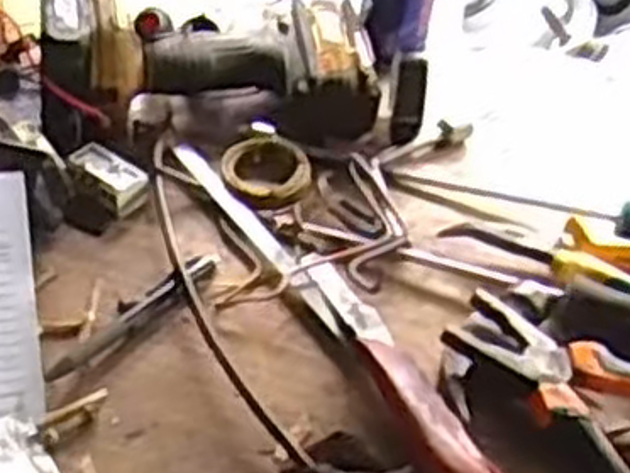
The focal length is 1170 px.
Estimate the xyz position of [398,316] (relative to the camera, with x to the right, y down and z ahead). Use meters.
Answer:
(0.047, 0.045, 0.669)

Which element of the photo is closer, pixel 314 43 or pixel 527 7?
pixel 314 43

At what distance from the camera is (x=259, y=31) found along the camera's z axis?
0.795m

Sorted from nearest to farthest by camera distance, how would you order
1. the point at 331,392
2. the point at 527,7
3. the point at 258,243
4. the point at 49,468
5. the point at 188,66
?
the point at 49,468 < the point at 331,392 < the point at 258,243 < the point at 188,66 < the point at 527,7

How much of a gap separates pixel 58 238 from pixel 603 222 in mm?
328

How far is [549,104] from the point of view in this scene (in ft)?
2.847

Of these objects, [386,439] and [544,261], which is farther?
[544,261]

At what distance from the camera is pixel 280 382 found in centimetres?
62.3

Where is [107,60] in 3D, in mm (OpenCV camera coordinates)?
(-129, -110, 722)

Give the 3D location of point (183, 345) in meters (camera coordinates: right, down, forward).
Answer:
(-0.072, 0.059, 0.635)

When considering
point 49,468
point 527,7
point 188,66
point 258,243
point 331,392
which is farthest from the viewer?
point 527,7

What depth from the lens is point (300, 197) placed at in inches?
28.31

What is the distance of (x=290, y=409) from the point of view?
60.9 centimetres

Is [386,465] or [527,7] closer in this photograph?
[386,465]

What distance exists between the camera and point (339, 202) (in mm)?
717

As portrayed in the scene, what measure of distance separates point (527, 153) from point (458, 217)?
0.327 ft

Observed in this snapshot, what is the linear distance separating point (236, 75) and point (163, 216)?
0.421ft

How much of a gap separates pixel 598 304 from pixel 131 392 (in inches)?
10.22

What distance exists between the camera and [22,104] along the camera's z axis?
782mm

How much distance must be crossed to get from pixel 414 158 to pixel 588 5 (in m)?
0.325

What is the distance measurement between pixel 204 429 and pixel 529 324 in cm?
18.2

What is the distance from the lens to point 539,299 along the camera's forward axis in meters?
0.665

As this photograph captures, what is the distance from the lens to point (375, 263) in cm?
69.4
